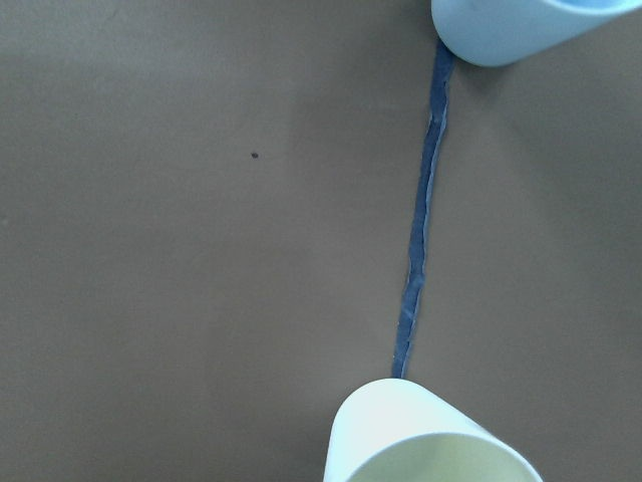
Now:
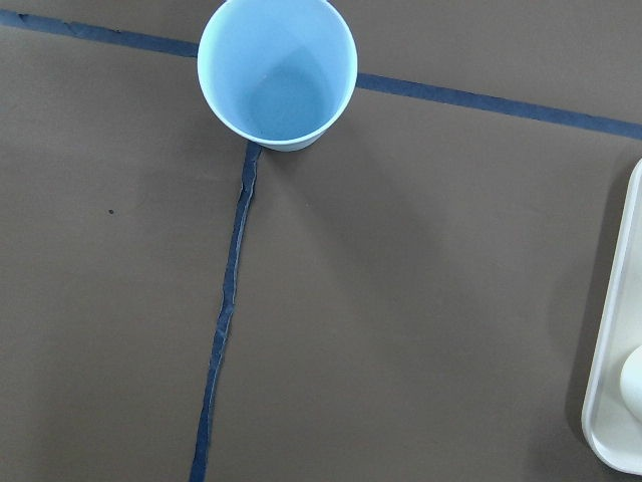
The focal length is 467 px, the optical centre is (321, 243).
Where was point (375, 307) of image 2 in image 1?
[606, 271]
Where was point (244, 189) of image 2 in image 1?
[433, 120]
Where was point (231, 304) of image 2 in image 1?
[420, 275]
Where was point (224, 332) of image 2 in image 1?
[412, 313]
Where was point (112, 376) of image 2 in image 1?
[265, 379]
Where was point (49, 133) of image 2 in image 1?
[166, 48]
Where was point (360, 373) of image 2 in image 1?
[589, 358]
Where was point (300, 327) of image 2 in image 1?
[511, 302]
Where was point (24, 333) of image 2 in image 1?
[141, 328]
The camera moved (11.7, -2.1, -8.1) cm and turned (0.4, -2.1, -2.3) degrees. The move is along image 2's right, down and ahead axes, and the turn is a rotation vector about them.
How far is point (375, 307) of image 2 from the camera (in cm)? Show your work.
In image 1: (606, 271)
Lens distortion: small
With the camera's turn undone = (606, 271) rotated by (-0.4, 2.1, 2.3) degrees = (629, 287)
Parallax in x = 629 - 375 = 254 px
Pixels from centre = 629 - 321 = 308 px
Depth = (focal length × move right - pixels from centre × move ahead) / parallax = (467 × 11.7 - 308 × (-8.1)) / 254 = (5463.9 - (-2494.8)) / 254 = 7958.7 / 254 = 31.3 cm
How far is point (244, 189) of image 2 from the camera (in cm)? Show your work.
In image 1: (433, 120)
Lens distortion: small
With the camera's turn undone = (433, 120) rotated by (-0.4, 2.1, 2.3) degrees = (456, 127)
Parallax in x = 456 - 244 = 212 px
Pixels from centre = 456 - 321 = 135 px
Depth = (focal length × move right - pixels from centre × move ahead) / parallax = (467 × 11.7 - 135 × (-8.1)) / 212 = (5463.9 - (-1093.5)) / 212 = 6557.4 / 212 = 30.9 cm
